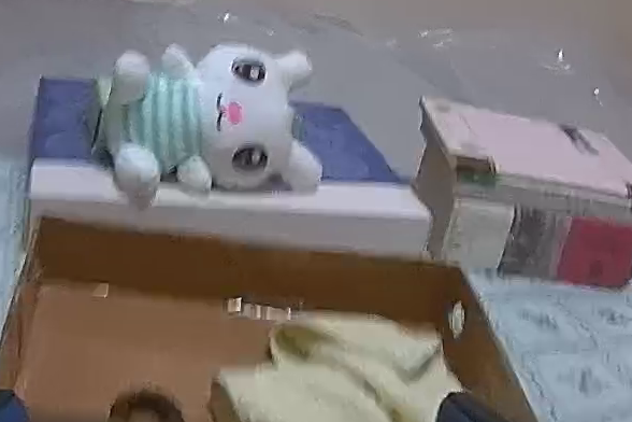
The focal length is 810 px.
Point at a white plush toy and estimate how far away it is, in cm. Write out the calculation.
Position in the image: (215, 122)
Edge pixels: (98, 126), (292, 115)
Size in the image = sqrt((292 - 98)^2 + (126 - 115)^2) = 194 px
Actual size ≈ 16.4 cm
Depth = focal length * actual size / size in the image = 810 * 16.4 / 194 = 68.5 cm
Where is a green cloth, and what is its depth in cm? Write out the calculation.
Position in the image: (161, 122)
Edge pixels: (98, 124), (199, 124)
Size in the image = 199 - 98 = 101 px
Actual size ≈ 8.8 cm
Depth = focal length * actual size / size in the image = 810 * 8.8 / 101 = 70.6 cm
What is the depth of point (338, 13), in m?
1.561
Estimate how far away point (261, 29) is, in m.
1.358
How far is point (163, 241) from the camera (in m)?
0.604
